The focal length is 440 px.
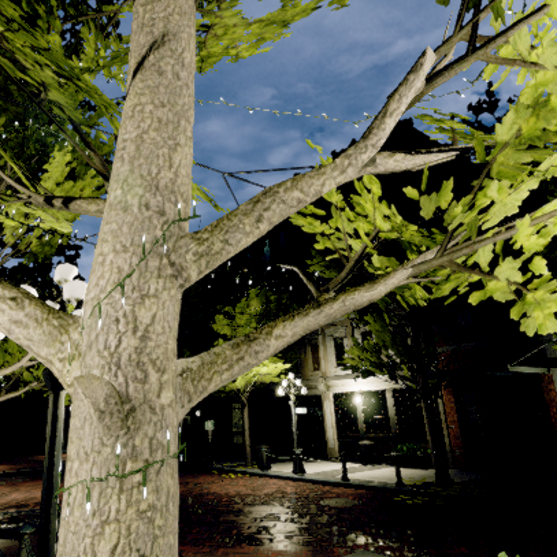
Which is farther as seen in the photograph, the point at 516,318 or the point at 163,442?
the point at 516,318

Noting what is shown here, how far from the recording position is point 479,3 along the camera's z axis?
5.17ft

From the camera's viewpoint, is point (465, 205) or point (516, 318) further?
point (516, 318)

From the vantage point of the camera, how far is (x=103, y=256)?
4.19 ft

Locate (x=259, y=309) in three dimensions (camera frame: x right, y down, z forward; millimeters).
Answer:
(-949, 1403, 19413)

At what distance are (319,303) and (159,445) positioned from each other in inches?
33.7

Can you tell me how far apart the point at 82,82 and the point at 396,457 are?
1324 centimetres

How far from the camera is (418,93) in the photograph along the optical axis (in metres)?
1.55

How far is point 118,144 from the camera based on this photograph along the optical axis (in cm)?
149

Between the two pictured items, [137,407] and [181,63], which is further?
[181,63]

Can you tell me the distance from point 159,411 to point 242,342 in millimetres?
460

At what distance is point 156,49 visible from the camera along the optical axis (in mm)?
1588

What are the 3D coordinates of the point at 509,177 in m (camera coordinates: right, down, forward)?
(0.86, -0.38, 1.77)

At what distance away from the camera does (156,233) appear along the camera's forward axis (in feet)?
4.35

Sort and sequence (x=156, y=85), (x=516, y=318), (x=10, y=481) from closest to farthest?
(x=156, y=85)
(x=516, y=318)
(x=10, y=481)

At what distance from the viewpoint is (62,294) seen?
13.9ft

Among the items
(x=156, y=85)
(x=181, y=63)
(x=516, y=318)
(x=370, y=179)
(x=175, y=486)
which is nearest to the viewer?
(x=175, y=486)

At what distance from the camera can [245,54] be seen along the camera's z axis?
452cm

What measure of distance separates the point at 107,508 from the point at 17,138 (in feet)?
19.0

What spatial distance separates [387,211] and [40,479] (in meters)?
20.4

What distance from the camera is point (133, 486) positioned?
106 centimetres

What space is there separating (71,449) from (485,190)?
1.68 m

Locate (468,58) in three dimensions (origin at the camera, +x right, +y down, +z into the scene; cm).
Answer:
(64, -75, 159)
